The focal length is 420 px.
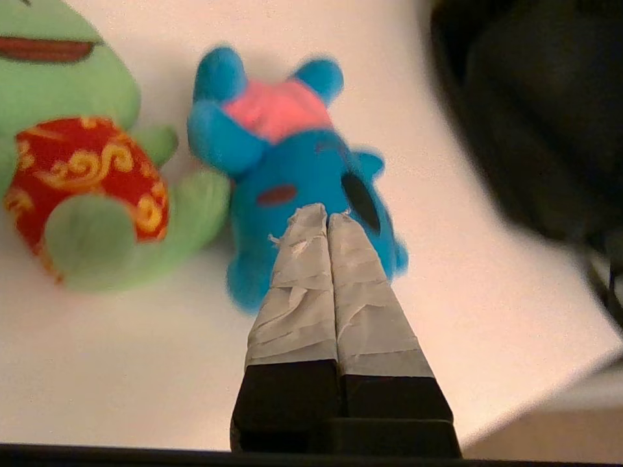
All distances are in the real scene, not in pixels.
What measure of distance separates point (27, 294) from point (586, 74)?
1.644 feet

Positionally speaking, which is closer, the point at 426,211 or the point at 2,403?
the point at 2,403

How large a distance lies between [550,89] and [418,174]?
0.15 m

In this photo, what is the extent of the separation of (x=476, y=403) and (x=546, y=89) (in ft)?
1.02

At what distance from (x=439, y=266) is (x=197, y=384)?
23.7cm

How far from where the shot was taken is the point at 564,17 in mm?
422

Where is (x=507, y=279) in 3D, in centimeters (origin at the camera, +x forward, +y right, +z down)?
(41.5, 18.8, 4.4)

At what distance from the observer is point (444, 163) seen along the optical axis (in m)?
0.45

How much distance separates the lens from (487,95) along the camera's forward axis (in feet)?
1.49

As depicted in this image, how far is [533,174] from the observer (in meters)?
0.43

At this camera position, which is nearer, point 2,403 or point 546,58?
point 2,403

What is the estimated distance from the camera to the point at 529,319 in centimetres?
40.2

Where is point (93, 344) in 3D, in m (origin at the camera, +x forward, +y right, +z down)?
(0.226, -0.122, 0.062)

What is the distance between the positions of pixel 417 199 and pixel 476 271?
86 millimetres

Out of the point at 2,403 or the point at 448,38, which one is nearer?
the point at 2,403

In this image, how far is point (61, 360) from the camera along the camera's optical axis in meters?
0.21

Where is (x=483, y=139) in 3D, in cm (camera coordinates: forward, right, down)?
(45.8, 18.2, -9.9)

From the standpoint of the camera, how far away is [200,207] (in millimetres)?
218

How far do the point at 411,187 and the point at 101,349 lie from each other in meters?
0.30

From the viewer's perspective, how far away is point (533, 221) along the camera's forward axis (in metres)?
0.44

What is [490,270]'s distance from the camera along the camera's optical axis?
1.348 ft
